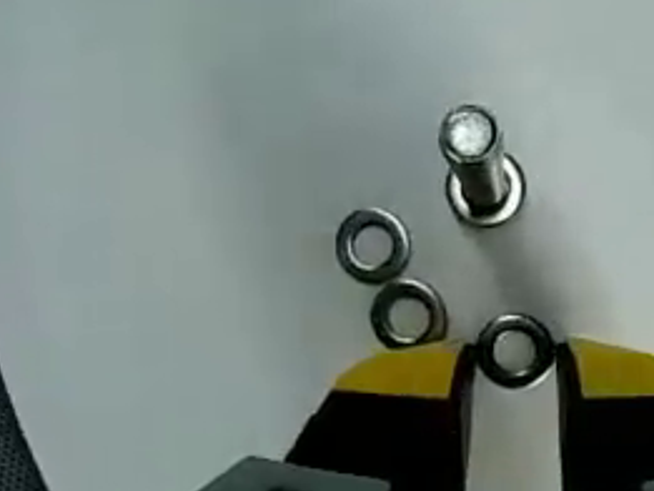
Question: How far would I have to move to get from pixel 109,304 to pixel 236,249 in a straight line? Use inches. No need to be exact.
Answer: 2 in.

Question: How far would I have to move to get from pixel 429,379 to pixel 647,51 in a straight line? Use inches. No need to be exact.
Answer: 4 in.

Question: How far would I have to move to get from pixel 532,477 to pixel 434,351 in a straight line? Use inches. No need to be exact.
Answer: 2 in.

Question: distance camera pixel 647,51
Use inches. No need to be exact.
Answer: 5 in.

